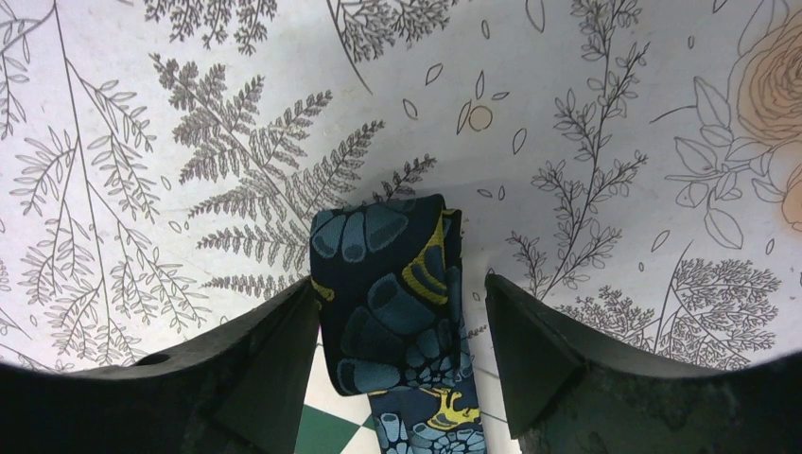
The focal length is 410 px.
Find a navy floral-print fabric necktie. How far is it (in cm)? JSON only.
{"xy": [385, 246], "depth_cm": 11.4}
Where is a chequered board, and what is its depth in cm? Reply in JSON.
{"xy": [335, 430], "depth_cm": 19.3}
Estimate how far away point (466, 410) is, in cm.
16.3
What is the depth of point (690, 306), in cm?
15.2
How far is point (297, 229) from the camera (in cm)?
14.6
